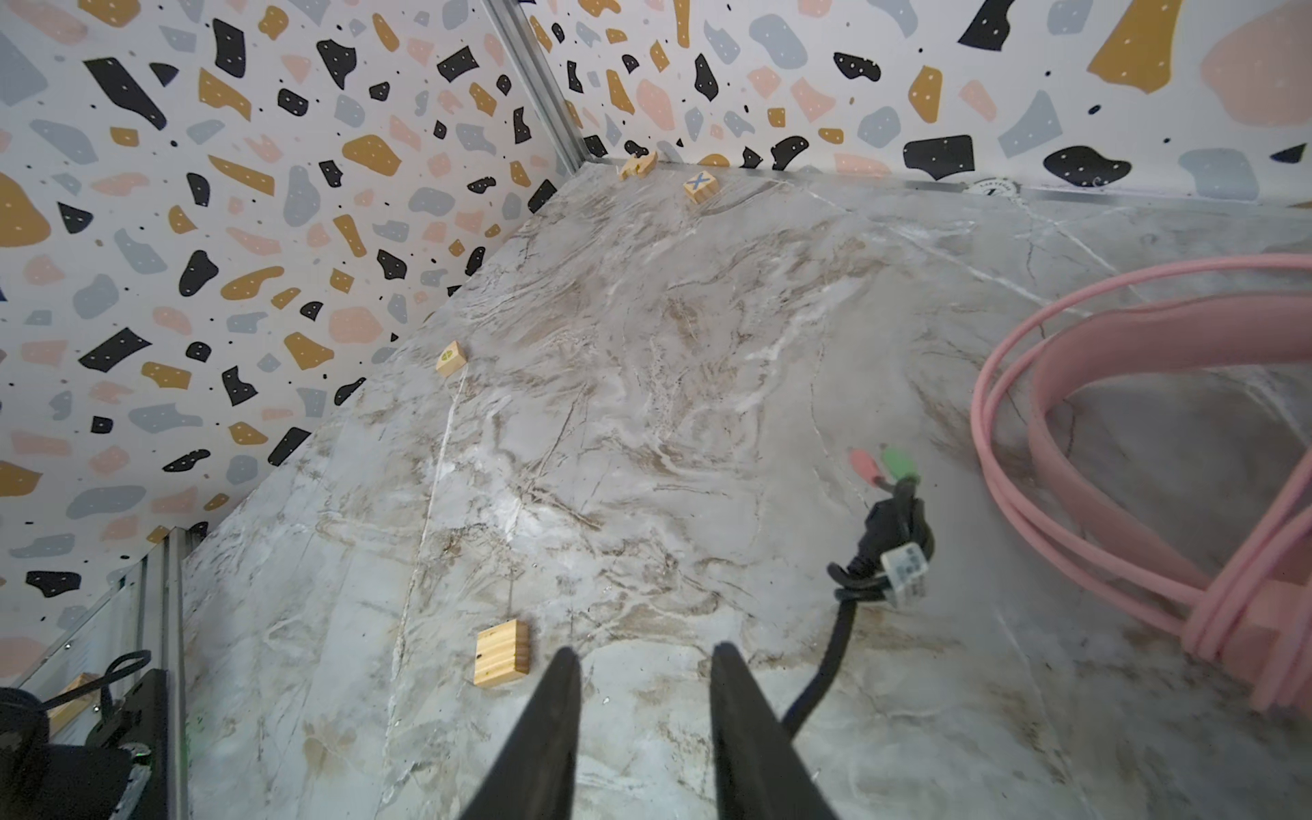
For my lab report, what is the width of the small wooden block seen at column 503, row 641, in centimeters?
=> 3.5 cm.
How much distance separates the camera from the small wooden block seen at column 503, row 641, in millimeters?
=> 293 mm.
